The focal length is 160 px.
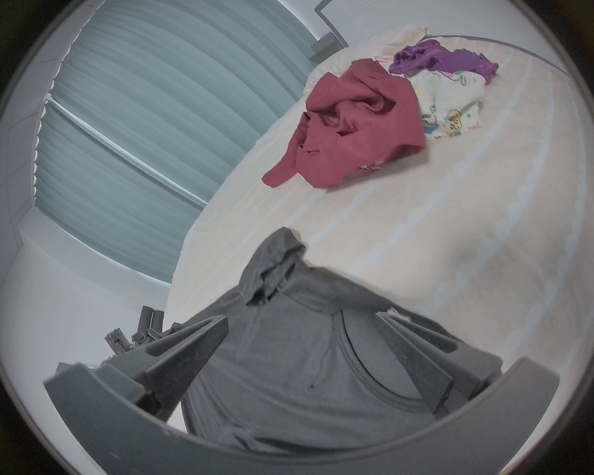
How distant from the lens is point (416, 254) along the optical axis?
132 mm

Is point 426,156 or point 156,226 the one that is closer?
point 426,156

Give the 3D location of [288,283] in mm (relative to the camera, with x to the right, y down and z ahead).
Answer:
(-11, 62, 211)

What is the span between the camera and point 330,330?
15.7cm

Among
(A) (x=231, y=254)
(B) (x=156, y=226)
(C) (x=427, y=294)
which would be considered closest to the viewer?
(C) (x=427, y=294)

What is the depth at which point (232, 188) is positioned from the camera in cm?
76.6

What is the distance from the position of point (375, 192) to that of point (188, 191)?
1.652m

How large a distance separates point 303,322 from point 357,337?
0.228ft

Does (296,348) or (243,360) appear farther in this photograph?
(243,360)

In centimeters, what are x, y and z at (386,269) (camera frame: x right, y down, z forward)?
(9.0, 3.2, 14.7)

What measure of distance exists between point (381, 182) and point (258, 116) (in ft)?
4.494

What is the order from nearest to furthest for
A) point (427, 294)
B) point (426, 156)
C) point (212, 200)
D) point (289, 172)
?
1. point (427, 294)
2. point (426, 156)
3. point (289, 172)
4. point (212, 200)

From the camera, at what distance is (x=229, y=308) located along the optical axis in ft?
0.967

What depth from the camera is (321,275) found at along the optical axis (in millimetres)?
185

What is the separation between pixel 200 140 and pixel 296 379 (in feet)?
5.164

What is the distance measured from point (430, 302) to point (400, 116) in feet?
0.608

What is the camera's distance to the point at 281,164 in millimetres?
346

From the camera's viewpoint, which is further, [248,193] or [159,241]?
[159,241]

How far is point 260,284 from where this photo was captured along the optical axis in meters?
0.236

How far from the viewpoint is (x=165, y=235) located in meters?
1.541

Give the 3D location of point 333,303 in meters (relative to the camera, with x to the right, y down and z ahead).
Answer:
(0.040, 0.073, 0.167)

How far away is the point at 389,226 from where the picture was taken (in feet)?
0.536

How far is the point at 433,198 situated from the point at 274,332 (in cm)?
25.8
